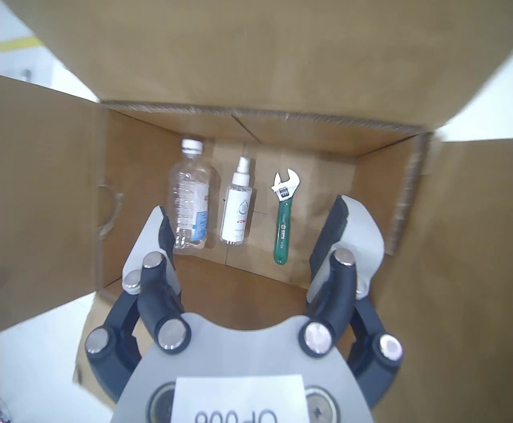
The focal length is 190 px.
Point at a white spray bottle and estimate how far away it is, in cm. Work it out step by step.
Position in the image: (238, 204)
Endpoints: (225, 198), (250, 203)
Size in pixels = sqrt((250 - 225)^2 + (203 - 198)^2) = 25 px
True size ≈ 3.9 cm
Depth = focal length * true size / size in pixels = 190 * 3.9 / 25 = 29.6 cm
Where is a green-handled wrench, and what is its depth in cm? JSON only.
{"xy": [283, 216], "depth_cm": 30.2}
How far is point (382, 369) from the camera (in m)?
0.06
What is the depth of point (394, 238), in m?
0.14
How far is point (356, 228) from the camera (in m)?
0.09
